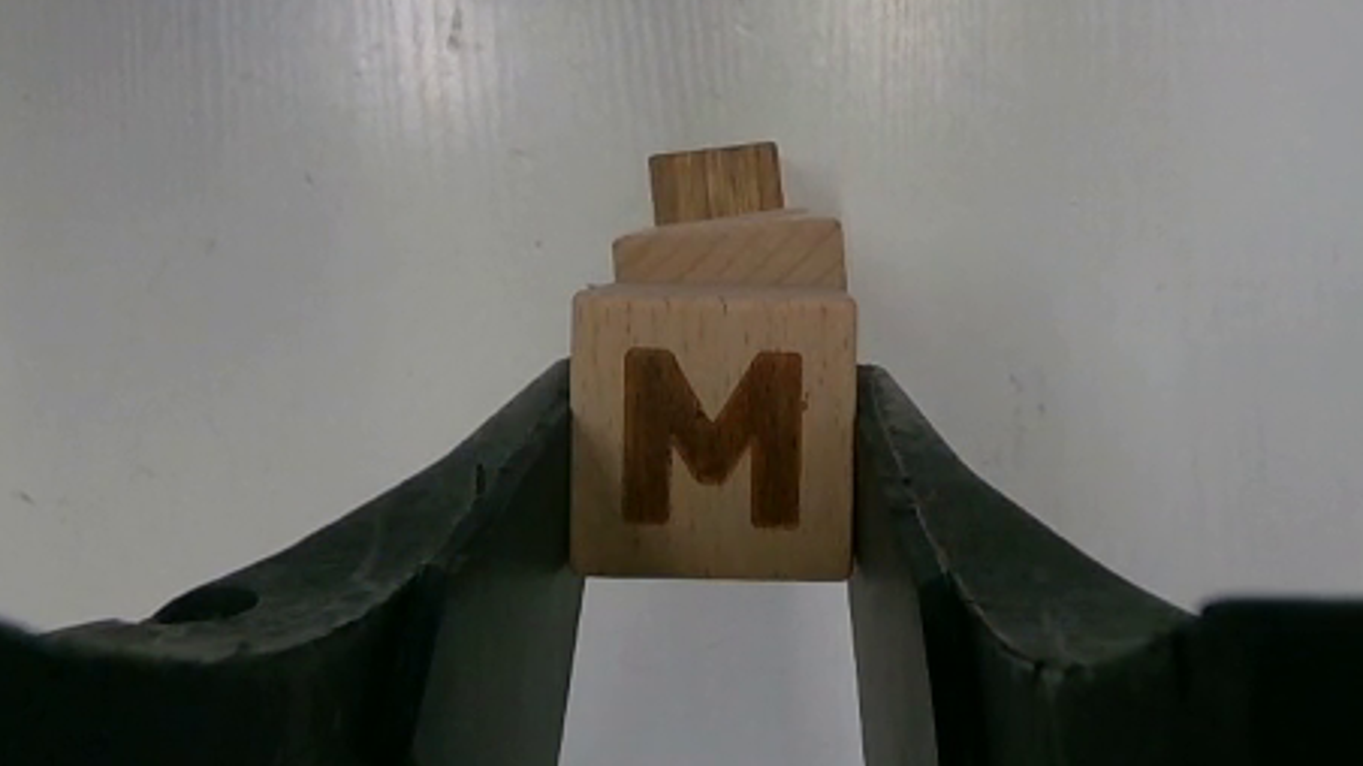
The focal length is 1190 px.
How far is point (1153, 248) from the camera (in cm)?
31.3
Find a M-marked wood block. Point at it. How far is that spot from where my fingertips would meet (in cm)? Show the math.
Where the fingertips would meet: at (721, 388), depth ≈ 14.9 cm
M-marked wood block: at (710, 390), depth ≈ 12.2 cm
Ahead = object depth - fingertip depth = 12.2 - 14.9 = -2.7 cm
Right of the fingertips ≈ 0.0 cm
Down from the fingertips ≈ -0.3 cm
Distance = √(ahead² + right² + down²) = √((-2.7)² + 0.0² + (-0.3)²) = 2.7 cm
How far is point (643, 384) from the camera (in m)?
0.123
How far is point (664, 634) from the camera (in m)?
0.323
